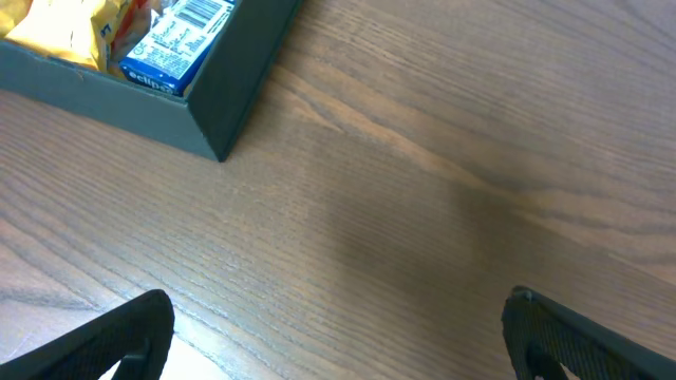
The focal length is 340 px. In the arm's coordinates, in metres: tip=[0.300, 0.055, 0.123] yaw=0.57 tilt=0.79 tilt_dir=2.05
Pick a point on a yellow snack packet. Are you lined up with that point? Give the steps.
Yellow snack packet: at (67, 30)
Going straight down, the gripper lands at: (316, 315)
Gap right in the image ≈ -0.145 m
Gap up in the image ≈ 0.145 m
Image right, in the arm's axes = (cos(yaw), sin(yaw)) = (cos(0.57), sin(0.57)) = (0.842, 0.540)
Image up, in the arm's axes = (-sin(yaw), cos(yaw)) = (-0.540, 0.842)
Move = gap right × image right + gap up × image up = -0.145 × (0.842, 0.540) + 0.145 × (-0.540, 0.842) = (-0.200, 0.044) m
New position = tip + move = (0.300, 0.055) + (-0.200, 0.044) = (0.100, 0.099) m
Distance to move = √((-0.200)² + 0.044²) = 0.205 m
Lined up (within 0.02 m)? 0.205 ≥ 0.02, so no
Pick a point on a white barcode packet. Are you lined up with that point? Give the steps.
White barcode packet: at (161, 64)
Going straight down, the gripper lands at: (316, 315)
Gap right in the image ≈ -0.094 m
Gap up in the image ≈ 0.131 m
Image right, in the arm's axes = (cos(yaw), sin(yaw)) = (cos(0.57), sin(0.57)) = (0.842, 0.540)
Image up, in the arm's axes = (-sin(yaw), cos(yaw)) = (-0.540, 0.842)
Move = gap right × image right + gap up × image up = -0.094 × (0.842, 0.540) + 0.131 × (-0.540, 0.842) = (-0.150, 0.060) m
New position = tip + move = (0.300, 0.055) + (-0.150, 0.060) = (0.150, 0.115) m
Distance to move = √((-0.150)² + 0.060²) = 0.162 m
Lined up (within 0.02 m)? 0.162 ≥ 0.02, so no
